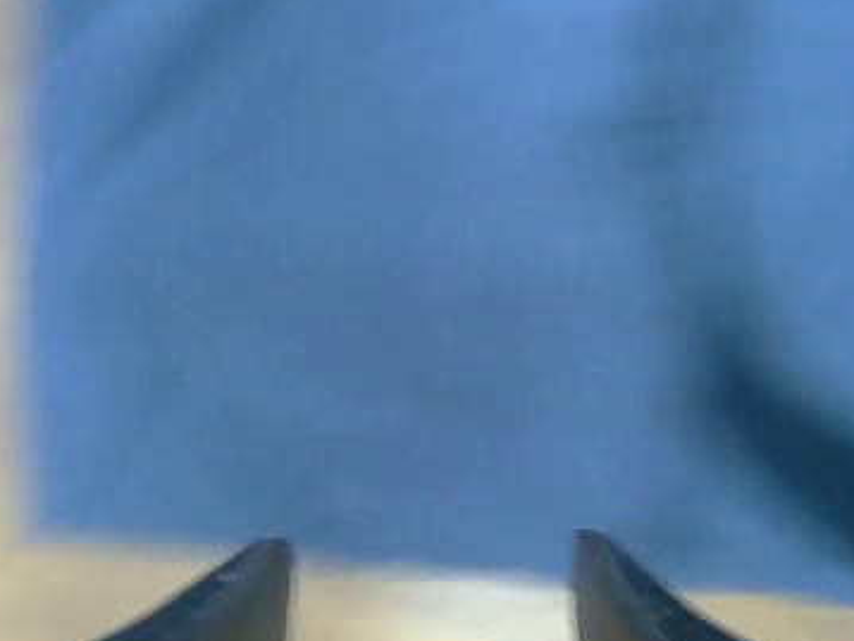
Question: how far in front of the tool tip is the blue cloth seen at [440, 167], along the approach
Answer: 6.5 inches.

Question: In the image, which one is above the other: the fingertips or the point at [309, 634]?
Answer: The fingertips.

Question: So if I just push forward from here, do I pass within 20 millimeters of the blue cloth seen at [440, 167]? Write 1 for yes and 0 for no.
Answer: 0

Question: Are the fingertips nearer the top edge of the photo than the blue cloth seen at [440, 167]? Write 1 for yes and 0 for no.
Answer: 0.

